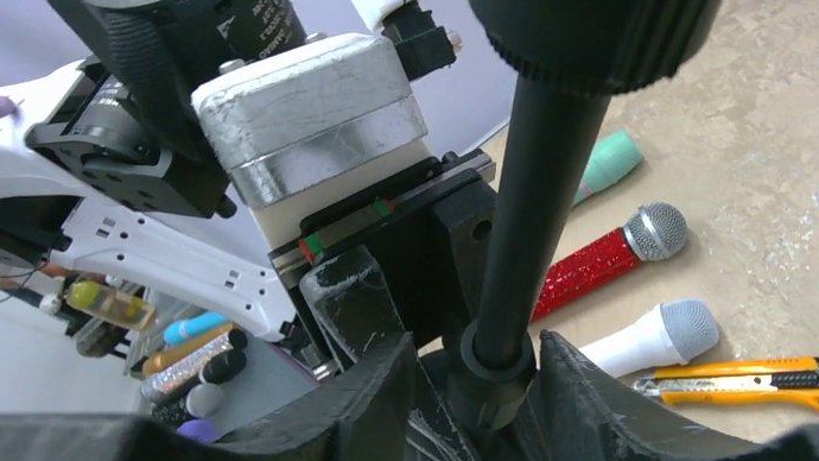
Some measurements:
> would 22 centimeters of forward travel leave the gripper short of the white microphone
Answer in JSON.
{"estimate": false}
> how far r the fingers from the yellow utility knife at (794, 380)
I need it in centimetres. Answer in JSON.
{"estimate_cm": 29.6}
> Gripper needs to go left or right to reach the white microphone? Answer in JSON.
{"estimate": "right"}
